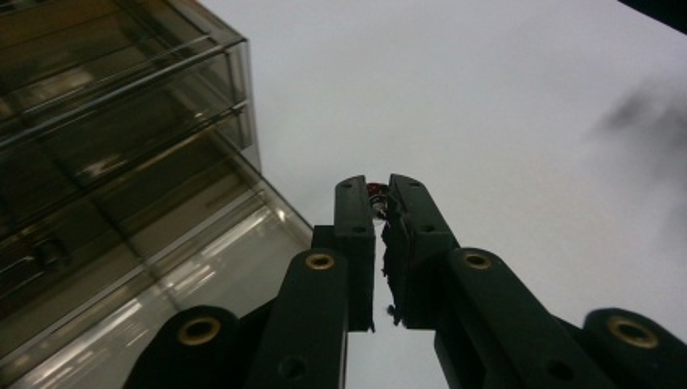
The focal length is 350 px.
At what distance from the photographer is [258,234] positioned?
21.0 cm

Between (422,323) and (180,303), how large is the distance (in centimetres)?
14.8

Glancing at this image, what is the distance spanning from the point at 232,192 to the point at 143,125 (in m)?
0.088

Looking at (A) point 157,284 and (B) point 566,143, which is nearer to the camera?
(A) point 157,284

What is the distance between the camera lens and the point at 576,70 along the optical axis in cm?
34.1

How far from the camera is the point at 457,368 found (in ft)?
0.223

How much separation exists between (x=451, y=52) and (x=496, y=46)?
53 millimetres

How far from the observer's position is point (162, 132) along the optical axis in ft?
0.480

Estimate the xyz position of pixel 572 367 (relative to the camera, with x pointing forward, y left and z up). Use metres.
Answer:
(0.049, -0.032, -0.024)

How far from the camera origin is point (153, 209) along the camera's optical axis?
20.7 centimetres

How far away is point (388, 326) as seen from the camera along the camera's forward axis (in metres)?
0.193

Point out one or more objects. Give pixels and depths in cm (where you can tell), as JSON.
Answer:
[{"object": "open organizer drawer", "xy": [174, 281], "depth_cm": 18.9}, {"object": "tiny red bead", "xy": [373, 192]}]

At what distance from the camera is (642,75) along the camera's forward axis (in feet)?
1.147

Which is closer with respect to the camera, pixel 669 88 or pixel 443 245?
pixel 443 245

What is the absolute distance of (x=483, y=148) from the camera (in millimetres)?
272

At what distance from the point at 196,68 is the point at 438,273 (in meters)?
0.119

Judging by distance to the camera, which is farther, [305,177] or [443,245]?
[305,177]

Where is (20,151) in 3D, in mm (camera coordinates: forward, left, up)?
(110, 102, 14)
